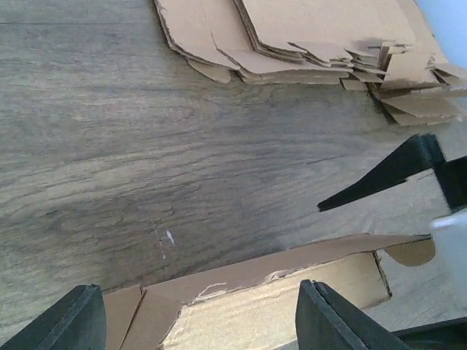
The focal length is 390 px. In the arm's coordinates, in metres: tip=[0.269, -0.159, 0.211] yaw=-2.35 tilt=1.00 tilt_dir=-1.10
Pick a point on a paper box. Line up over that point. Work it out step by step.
Paper box: at (233, 315)
Spot straight below the gripper: (65, 348)
Gap right in the image ≈ 0.074 m
Gap up in the image ≈ 0.014 m
Image right, in the arm's axes = (cos(yaw), sin(yaw)) = (cos(-2.35), sin(-2.35)) = (-0.703, -0.711)
Image up, in the arm's axes = (-sin(yaw), cos(yaw)) = (0.711, -0.703)
Move = gap right · image right + gap up · image up = 0.074 · (-0.703, -0.711) + 0.014 · (0.711, -0.703) = (-0.042, -0.062) m
Goal = tip + move = (0.269, -0.159) + (-0.042, -0.062) = (0.227, -0.221) m
Length of the move = √((-0.042)² + (-0.062)²) = 0.075 m
Lined up to begin with (within 0.02 m)? 0.075 ≥ 0.02, so no
